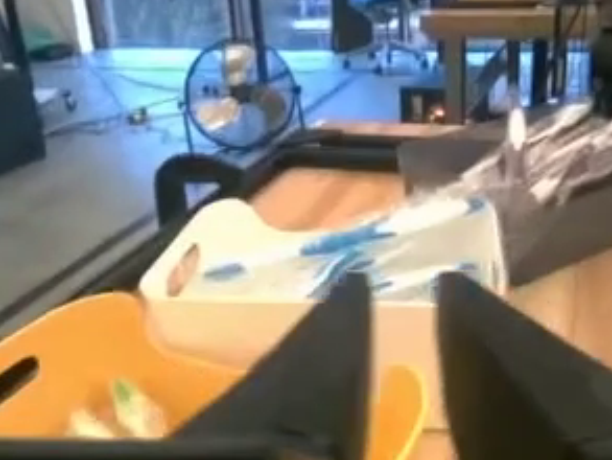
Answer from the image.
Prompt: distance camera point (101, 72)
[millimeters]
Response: About 5155 millimeters.

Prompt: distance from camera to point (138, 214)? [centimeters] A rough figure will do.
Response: About 305 centimeters.

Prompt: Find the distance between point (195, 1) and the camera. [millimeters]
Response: About 5086 millimeters.

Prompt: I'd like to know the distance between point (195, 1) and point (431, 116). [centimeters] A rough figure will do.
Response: About 313 centimeters.

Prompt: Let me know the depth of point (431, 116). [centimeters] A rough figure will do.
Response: About 256 centimeters.

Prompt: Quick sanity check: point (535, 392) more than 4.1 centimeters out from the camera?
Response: Yes.

